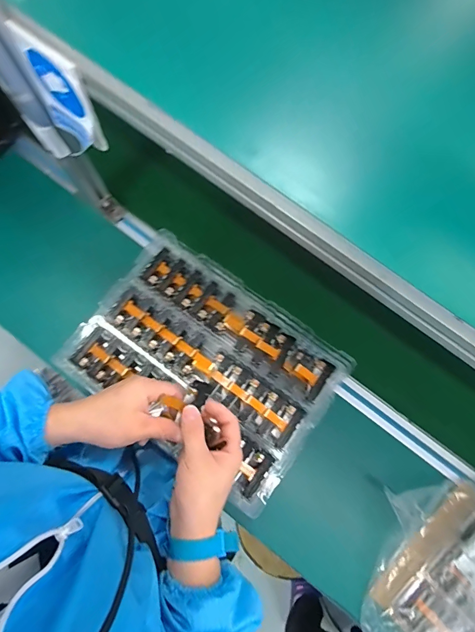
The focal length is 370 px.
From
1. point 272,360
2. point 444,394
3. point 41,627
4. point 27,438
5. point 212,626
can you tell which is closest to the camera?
point 41,627

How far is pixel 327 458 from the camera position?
71.1 centimetres

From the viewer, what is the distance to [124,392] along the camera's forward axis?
1.428 ft

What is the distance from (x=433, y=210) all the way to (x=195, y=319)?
605mm

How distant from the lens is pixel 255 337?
1.952 feet

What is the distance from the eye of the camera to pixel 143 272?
617 mm

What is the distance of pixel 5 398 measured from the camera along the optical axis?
1.304 feet

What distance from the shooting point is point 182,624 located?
35.3 centimetres

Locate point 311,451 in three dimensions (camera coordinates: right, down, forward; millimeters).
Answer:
(143, 262, 721)

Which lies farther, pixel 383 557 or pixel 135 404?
pixel 383 557

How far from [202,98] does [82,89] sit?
56.7 cm

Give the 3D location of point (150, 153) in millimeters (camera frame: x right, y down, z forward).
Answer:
(-192, -359, 823)

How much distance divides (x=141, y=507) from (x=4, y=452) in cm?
15.7

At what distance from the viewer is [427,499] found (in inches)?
27.09

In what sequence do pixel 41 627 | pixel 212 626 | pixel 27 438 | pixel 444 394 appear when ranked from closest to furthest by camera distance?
pixel 41 627 < pixel 212 626 < pixel 27 438 < pixel 444 394

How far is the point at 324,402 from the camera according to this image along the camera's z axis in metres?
0.57

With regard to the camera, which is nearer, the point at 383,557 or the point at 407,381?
the point at 383,557

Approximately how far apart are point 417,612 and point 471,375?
0.42 m

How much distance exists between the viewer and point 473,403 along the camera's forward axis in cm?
70.2

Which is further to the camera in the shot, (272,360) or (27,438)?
(272,360)

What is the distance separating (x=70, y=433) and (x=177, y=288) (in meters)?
0.28

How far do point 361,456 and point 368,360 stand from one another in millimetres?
204

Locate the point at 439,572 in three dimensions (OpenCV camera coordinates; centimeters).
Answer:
(35.5, 45.1, 65.7)
